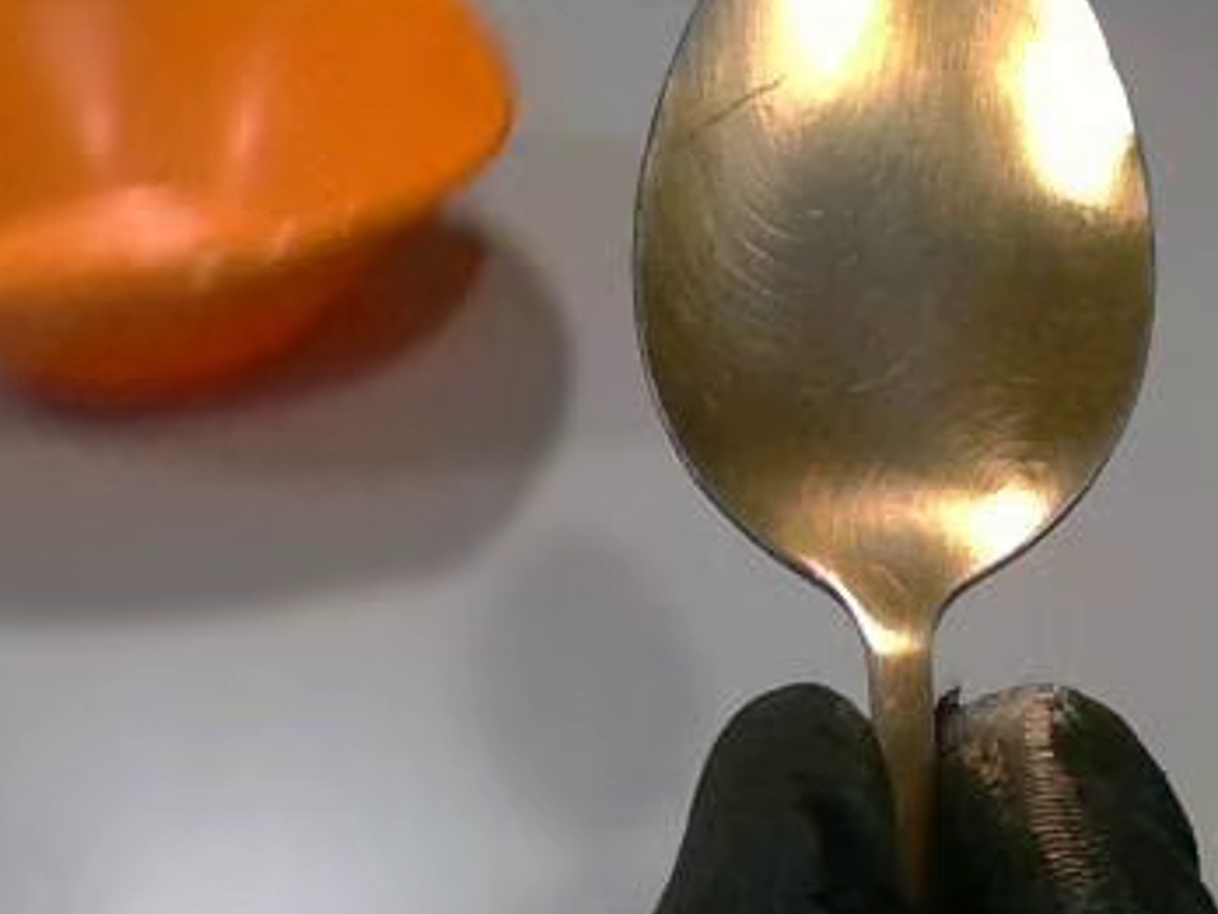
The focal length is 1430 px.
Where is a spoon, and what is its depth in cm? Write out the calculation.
Position in the image: (890, 183)
Opposite edges: (638, 237), (1114, 442)
Size in the image = √((1114 − 638)² + (442 − 237)²) = 518 px
Real size ≈ 4.2 cm
Depth = focal length × real size ÷ size in the image = 1430 × 4.2 ÷ 518 = 11.6 cm
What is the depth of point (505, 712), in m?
0.248
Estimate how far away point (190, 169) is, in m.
0.355
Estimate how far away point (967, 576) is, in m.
0.114
